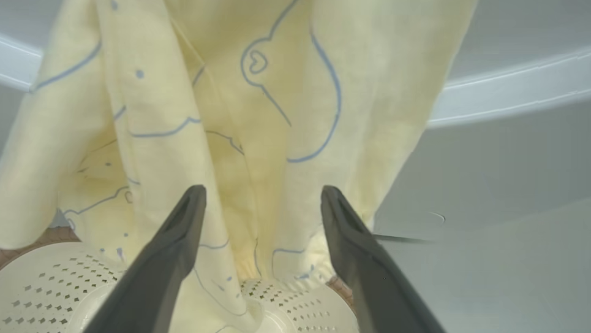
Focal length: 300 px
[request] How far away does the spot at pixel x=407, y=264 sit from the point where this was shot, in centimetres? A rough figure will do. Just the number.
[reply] 43
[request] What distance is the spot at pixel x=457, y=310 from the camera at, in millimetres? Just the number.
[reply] 415
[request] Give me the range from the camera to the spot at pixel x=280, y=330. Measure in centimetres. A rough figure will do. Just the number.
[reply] 26
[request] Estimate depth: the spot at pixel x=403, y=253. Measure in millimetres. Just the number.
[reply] 437
